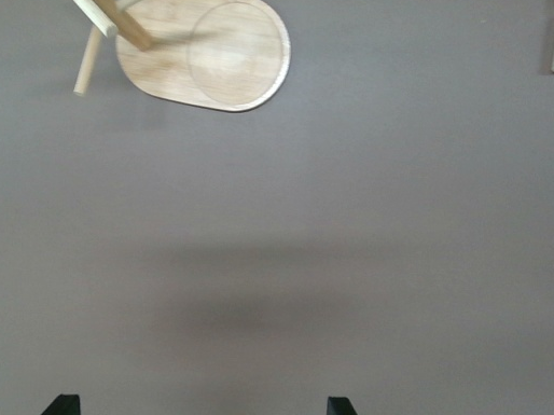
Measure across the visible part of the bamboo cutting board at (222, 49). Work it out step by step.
Actual size ~ 17.4 cm
Edge pixels: (153, 37), (289, 62)
Size in pixels = sqrt((289 - 153)**2 + (62 - 37)**2) = 138 px
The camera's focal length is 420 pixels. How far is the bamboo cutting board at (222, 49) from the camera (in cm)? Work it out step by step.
Depth = focal length * actual size / size in pixels = 420 * 17.4 / 138 = 53.0 cm
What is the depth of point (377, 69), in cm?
51.2
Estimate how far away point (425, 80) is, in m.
0.510
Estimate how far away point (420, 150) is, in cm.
52.9
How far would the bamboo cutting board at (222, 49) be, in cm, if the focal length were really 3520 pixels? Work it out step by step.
Depth = focal length * actual size / size in pixels = 3520 * 17.4 / 138 = 443.8 cm
